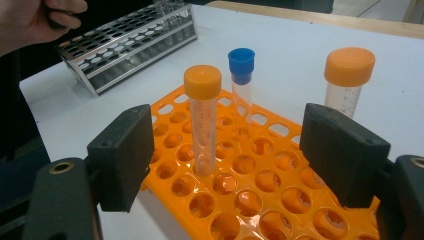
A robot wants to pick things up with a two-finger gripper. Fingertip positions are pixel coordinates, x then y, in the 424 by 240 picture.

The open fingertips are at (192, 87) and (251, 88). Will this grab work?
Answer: No

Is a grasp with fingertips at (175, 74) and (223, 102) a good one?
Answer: No

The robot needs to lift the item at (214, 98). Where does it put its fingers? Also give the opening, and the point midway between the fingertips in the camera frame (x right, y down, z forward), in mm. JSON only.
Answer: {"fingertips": [[179, 98], [238, 141]], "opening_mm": 59, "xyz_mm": [-4, -2, 134]}

